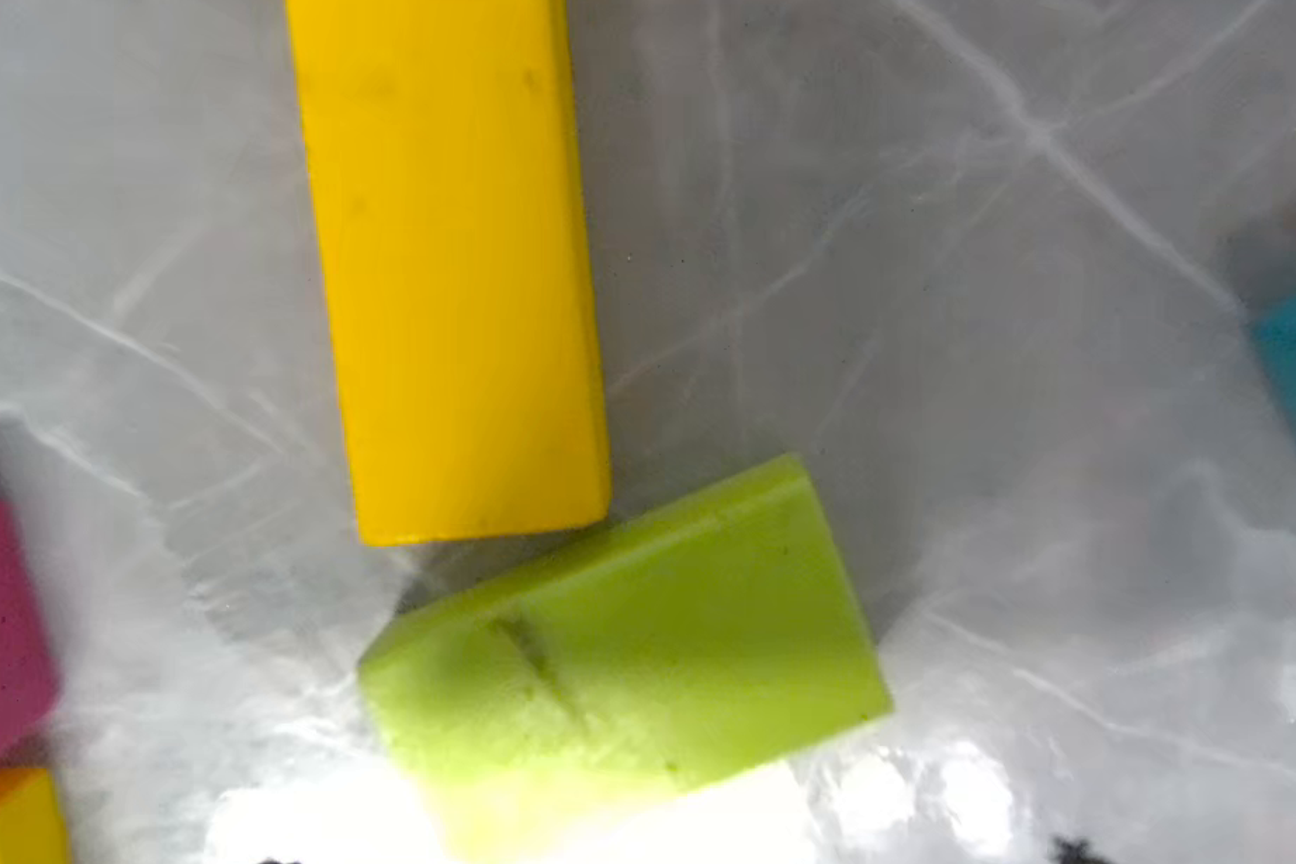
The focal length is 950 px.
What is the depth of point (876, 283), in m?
0.123
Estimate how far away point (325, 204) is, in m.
0.108
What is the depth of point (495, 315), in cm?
10.9
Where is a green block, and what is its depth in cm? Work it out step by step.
Position in the image: (659, 658)
Edge pixels: (398, 762), (846, 581)
Span in pixels = √((846 - 398)² + (762 - 581)²) = 483 px
True span ≈ 5.9 cm
Distance = focal length × true span / span in pixels = 950 × 5.9 / 483 = 11.6 cm
